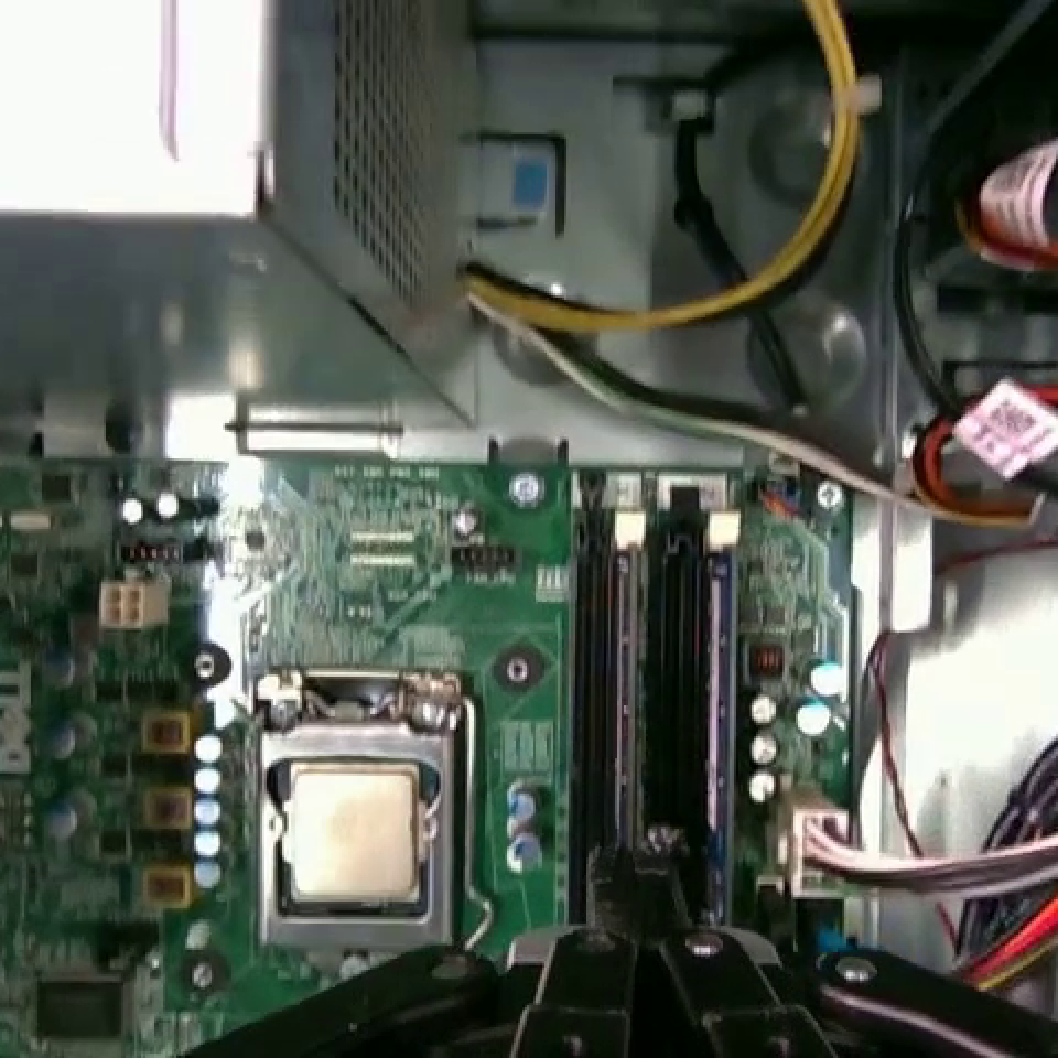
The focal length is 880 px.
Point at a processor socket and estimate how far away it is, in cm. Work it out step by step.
Location: (353, 814)
Edges: (352, 763), (352, 902)
Apparent size = 902 - 763 = 139 px
Physical size ≈ 3.3 cm
Distance from the camera = focal length × physical size / apparent size = 880 × 3.3 / 139 = 20.9 cm
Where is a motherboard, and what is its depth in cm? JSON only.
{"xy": [241, 732], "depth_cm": 20.8}
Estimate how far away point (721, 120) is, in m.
0.221
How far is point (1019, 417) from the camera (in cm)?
13.4
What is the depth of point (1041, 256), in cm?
15.1
